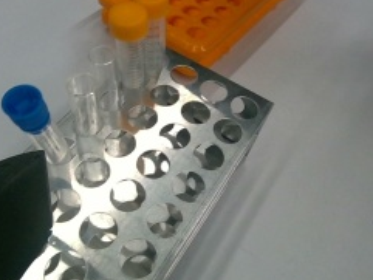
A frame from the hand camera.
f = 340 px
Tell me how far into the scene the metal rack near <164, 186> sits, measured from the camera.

Roughly 18.3 centimeters.

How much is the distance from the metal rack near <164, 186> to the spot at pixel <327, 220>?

It comes to 15.5 centimeters.

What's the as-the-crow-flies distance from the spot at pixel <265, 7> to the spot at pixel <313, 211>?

They're about 23.3 centimeters apart.

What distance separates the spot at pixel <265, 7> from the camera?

I'd say 37.7 centimeters.

